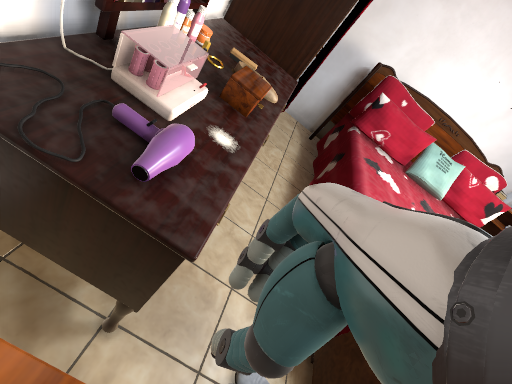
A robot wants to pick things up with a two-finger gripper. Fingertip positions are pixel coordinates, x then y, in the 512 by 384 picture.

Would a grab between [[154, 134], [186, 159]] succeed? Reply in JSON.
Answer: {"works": true}

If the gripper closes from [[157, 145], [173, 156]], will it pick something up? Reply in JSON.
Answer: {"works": false, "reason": "too_narrow"}

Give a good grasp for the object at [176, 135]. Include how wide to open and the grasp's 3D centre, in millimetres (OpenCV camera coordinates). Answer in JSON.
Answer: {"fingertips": [[147, 138], [182, 164]], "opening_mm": 88, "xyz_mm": [-192, -85, 564]}

